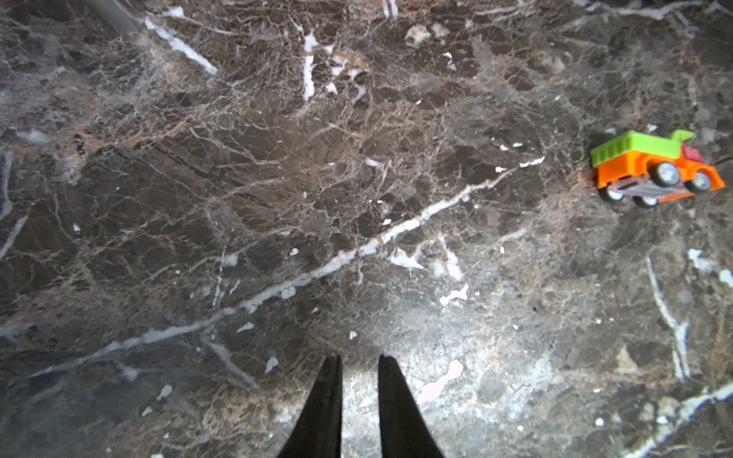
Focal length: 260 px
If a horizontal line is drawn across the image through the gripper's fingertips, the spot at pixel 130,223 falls above it.
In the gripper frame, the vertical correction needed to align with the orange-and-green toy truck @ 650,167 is 0.051 m up.
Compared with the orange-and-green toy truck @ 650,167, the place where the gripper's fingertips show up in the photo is lower.
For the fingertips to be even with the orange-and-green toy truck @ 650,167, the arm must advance 0.072 m.
